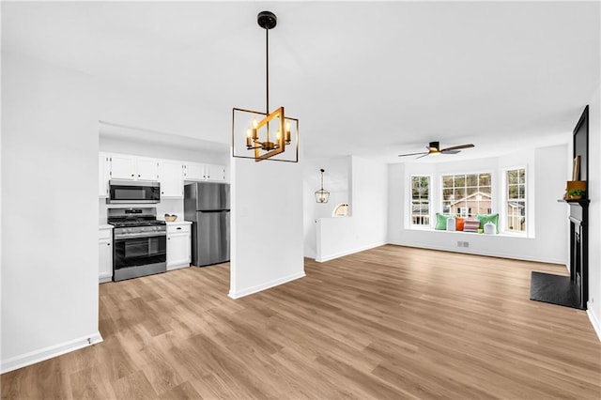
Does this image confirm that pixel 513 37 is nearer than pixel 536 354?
Yes

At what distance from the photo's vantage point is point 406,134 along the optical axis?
4.87 metres

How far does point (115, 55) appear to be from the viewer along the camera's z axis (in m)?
2.31

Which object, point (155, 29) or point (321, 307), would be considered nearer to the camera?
point (155, 29)

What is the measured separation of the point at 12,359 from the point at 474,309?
4.58 m

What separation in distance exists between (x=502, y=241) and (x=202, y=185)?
268 inches

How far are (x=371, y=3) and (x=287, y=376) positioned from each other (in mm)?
2629

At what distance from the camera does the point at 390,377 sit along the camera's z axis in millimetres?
2084

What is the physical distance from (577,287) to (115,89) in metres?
6.57

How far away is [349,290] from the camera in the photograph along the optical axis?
4082 millimetres

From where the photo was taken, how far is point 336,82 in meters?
2.81

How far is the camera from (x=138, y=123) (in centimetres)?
297

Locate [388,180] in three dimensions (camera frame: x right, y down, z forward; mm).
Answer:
(2661, -583, 8375)

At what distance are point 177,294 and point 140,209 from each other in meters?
2.38

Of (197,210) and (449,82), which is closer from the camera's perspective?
(449,82)

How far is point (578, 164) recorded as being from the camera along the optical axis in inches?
150

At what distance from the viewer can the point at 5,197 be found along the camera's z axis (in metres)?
2.24

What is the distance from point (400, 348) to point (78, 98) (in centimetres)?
377

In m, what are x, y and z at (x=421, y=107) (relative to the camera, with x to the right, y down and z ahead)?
(1.54, -1.18, 3.53)

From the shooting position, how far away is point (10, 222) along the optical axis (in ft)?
7.45

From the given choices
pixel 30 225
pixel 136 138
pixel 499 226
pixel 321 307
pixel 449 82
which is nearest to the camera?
pixel 30 225

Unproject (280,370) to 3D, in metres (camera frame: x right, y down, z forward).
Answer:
(-0.16, 1.34, 2.18)

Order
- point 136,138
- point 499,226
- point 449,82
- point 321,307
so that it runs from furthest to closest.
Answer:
point 499,226
point 136,138
point 321,307
point 449,82
